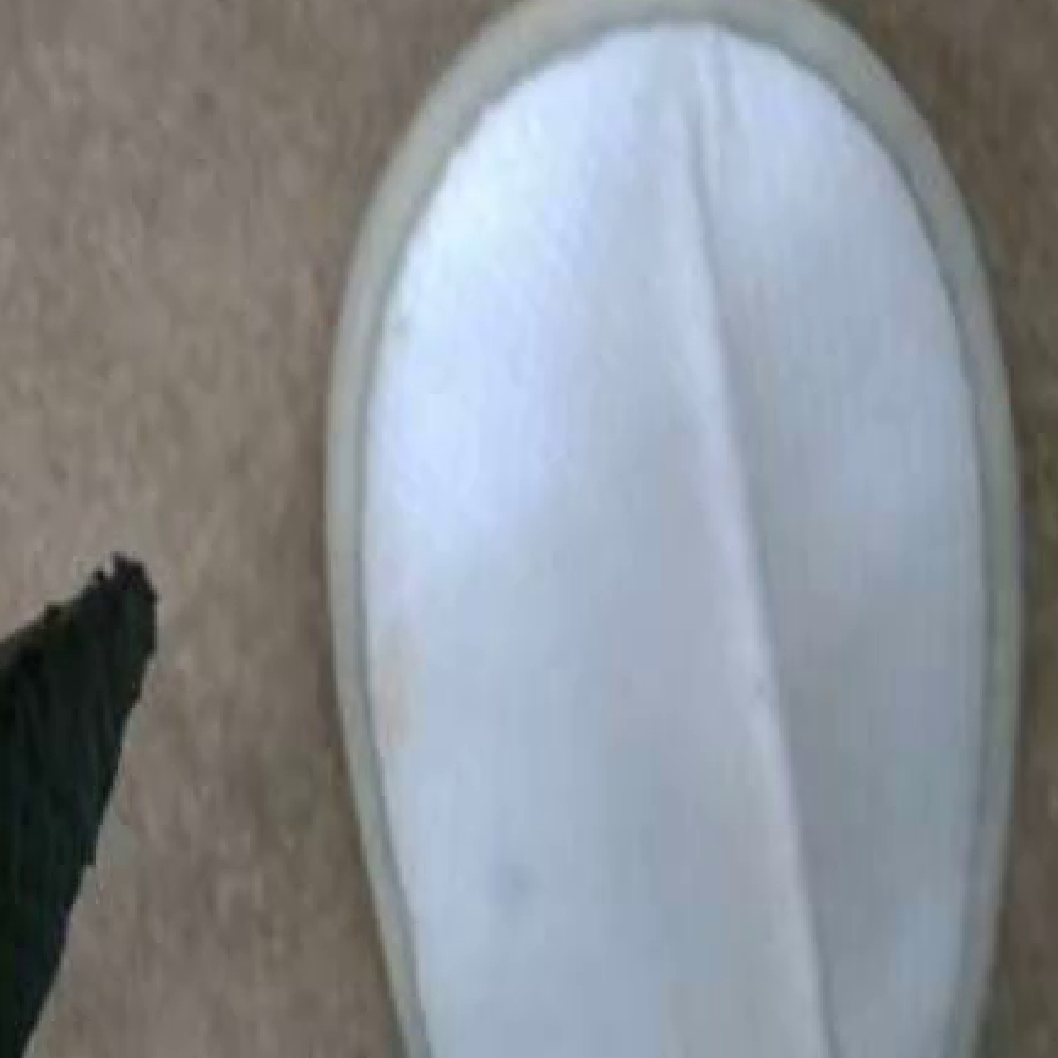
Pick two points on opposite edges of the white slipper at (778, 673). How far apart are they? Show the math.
Actual span ≈ 11.3 cm
Opposite edges: (336, 673), (1020, 673)
Apparent span = 1020 - 336 = 684 px
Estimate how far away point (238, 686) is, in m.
0.21
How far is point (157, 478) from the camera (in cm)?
21.0
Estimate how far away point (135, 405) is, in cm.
20.8
